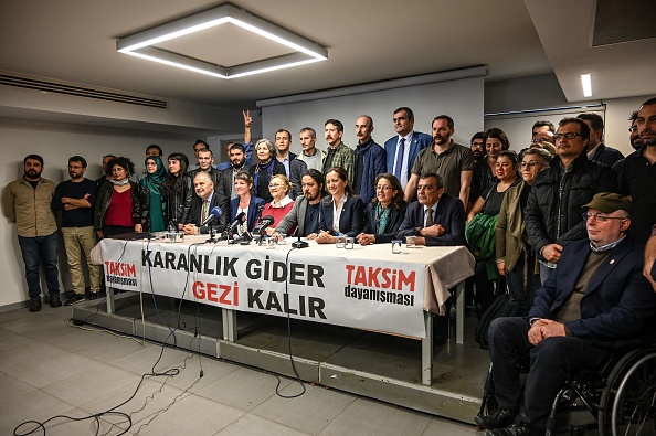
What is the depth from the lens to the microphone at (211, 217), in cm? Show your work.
Opposite edges: (220, 207), (206, 226)
True span parallel to the image plane ≈ 20.6 cm
Span in pixels = √((220 - 206)² + (226 - 207)²) = 24 px
Focal length ≈ 420 px
Depth = focal length · true span / span in pixels = 420 · 20.6 / 24 = 360.5 cm
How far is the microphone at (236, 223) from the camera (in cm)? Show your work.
Opposite edges: (244, 212), (230, 233)
True span parallel to the image plane ≈ 23.6 cm
Span in pixels = √((244 - 230)² + (233 - 212)²) = 25 px
Depth = focal length · true span / span in pixels = 420 · 23.6 / 25 = 396.5 cm
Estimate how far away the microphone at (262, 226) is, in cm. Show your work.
Opposite edges: (254, 233), (272, 216)
True span parallel to the image plane ≈ 21.0 cm
Span in pixels = √((272 - 254)² + (233 - 216)²) = 25 px
Depth = focal length · true span / span in pixels = 420 · 21.0 / 25 = 352.8 cm
